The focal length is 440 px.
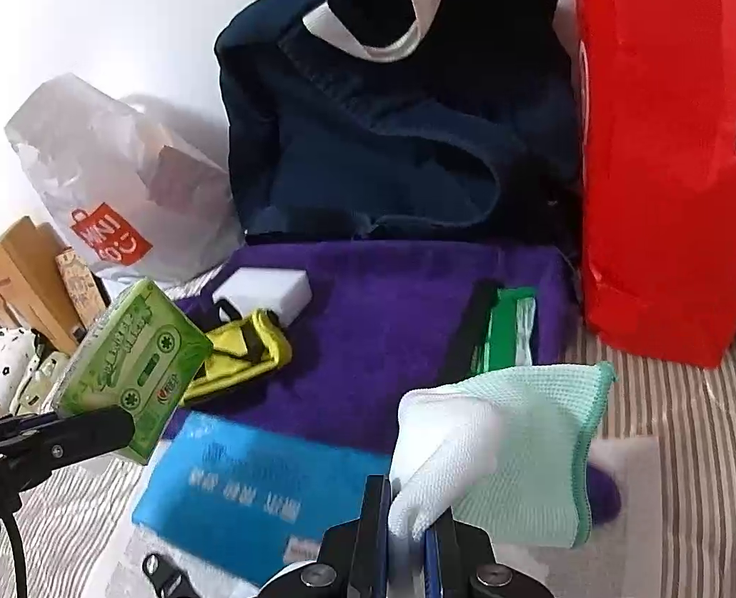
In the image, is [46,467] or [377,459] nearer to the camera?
[46,467]

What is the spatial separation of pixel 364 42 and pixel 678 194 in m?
0.239

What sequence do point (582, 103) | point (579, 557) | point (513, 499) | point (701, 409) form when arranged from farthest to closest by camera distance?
point (582, 103) > point (701, 409) > point (579, 557) > point (513, 499)

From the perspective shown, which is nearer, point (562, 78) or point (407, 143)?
point (562, 78)

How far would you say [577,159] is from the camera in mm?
342

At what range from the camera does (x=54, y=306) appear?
85.4cm

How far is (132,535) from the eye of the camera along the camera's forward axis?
270 mm

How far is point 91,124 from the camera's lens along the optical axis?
1.227 feet

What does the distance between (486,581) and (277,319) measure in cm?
32.4

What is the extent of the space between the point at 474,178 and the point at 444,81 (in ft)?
0.306

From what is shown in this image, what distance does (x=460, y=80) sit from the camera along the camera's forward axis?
0.348m

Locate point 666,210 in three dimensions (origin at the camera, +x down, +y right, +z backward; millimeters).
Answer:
(-57, 163, -202)

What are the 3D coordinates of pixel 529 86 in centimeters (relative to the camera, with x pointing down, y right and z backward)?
(-19.3, 13.4, -33.8)

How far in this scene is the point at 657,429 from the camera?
230 mm

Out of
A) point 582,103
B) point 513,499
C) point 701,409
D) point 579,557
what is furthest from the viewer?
point 582,103

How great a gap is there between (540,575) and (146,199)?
0.499 m

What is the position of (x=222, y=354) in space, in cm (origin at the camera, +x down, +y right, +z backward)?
(4.3, -12.0, -34.8)

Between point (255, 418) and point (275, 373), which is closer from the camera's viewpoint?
point (255, 418)

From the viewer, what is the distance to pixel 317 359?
1.155 ft

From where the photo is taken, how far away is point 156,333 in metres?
0.192

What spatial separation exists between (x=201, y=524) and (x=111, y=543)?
0.152 m

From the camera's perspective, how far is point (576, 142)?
0.334m

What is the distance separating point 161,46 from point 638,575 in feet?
2.428
